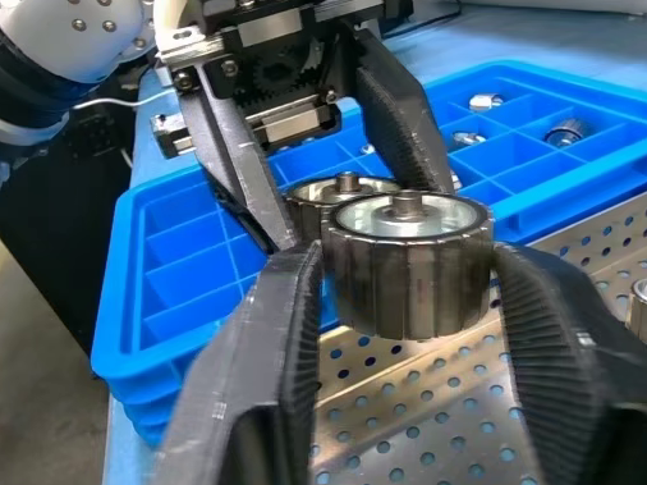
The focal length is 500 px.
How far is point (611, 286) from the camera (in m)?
0.264
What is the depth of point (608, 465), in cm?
6.2
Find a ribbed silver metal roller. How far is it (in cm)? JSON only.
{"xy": [408, 252], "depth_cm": 9.2}
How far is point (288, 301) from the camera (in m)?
0.073
